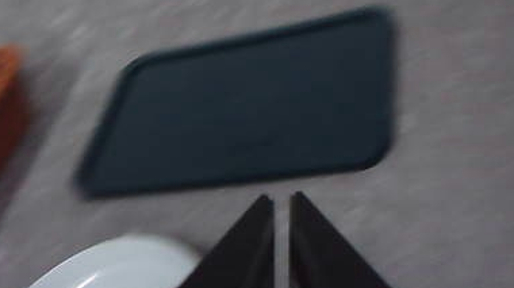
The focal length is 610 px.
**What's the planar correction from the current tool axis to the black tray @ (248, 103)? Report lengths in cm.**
2.4cm to the left / 13.0cm down

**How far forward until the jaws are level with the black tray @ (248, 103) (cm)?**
33.8cm

